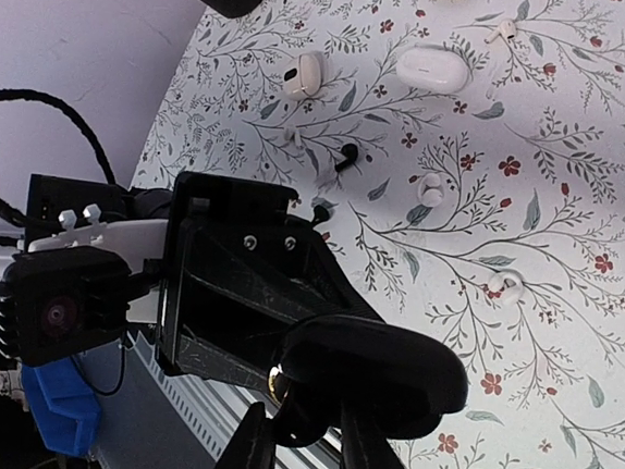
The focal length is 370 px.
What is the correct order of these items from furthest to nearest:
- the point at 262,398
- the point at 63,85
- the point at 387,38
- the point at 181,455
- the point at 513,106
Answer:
the point at 63,85 > the point at 181,455 > the point at 262,398 > the point at 387,38 > the point at 513,106

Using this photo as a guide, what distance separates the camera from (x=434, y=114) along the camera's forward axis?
0.303 m

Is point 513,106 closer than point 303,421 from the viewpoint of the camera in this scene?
No

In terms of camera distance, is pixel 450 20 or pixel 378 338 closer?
pixel 378 338

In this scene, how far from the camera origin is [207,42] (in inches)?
21.05

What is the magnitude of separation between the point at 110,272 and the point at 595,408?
1.018 ft

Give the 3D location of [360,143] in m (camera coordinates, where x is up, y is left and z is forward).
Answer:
(0.087, -0.046, 0.344)

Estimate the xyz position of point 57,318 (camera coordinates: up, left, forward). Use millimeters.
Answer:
(-29, 85, 101)

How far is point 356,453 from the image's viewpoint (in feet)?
0.226

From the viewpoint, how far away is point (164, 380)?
0.484m

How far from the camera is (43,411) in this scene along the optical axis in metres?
0.622

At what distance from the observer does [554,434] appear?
0.689 feet

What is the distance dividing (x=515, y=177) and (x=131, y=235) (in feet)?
0.865

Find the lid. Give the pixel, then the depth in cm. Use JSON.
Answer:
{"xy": [387, 374], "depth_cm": 8.5}

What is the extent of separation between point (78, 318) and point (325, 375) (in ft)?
0.288

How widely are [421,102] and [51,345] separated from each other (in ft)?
1.056

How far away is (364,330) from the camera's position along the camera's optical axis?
3.50 inches

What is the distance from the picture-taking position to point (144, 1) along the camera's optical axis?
53.7cm
